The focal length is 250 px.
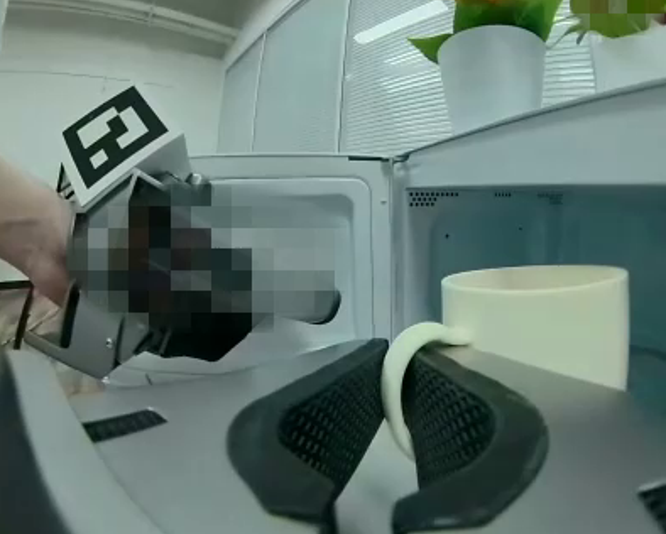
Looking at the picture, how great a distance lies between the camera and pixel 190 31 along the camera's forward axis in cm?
186.1

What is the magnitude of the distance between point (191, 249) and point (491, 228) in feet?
0.992

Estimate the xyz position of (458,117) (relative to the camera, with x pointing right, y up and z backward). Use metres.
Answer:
(0.105, 0.128, -0.176)

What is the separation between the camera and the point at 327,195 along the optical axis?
22.7cm

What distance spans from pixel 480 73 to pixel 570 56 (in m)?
0.718

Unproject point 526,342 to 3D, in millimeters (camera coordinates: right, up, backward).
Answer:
(68, -31, -76)

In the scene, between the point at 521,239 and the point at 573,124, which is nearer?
the point at 573,124

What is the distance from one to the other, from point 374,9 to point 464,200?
1.255m

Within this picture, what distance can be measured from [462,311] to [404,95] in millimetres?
1003

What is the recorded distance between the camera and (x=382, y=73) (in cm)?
86.0

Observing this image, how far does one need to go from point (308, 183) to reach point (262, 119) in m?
1.871

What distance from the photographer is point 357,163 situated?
22.0 centimetres

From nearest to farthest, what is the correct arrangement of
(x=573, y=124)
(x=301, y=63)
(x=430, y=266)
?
(x=573, y=124), (x=430, y=266), (x=301, y=63)

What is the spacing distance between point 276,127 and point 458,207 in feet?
5.505

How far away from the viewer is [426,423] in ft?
0.288

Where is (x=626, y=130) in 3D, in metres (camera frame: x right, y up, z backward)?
(0.092, 0.040, -0.039)

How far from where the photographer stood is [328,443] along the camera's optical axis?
0.272 feet

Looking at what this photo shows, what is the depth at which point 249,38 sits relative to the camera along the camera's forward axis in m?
1.812

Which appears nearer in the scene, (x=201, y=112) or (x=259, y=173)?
(x=259, y=173)

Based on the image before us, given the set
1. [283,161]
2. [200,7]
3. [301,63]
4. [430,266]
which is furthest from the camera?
[200,7]

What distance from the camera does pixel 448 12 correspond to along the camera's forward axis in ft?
1.898

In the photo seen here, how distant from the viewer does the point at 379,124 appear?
0.929m

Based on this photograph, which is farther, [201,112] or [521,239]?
[201,112]
